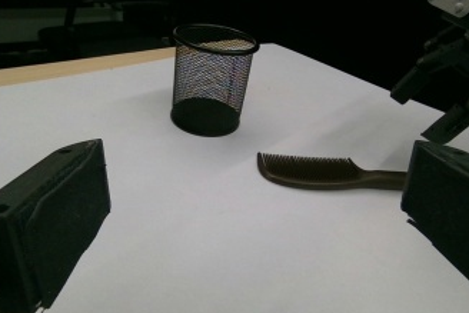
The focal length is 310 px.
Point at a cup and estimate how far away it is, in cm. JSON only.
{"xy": [223, 56], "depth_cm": 29.4}
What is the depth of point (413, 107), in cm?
53.0
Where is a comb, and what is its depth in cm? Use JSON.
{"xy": [302, 172], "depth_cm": 31.6}
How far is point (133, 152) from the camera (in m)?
0.30
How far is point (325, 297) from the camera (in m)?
0.21
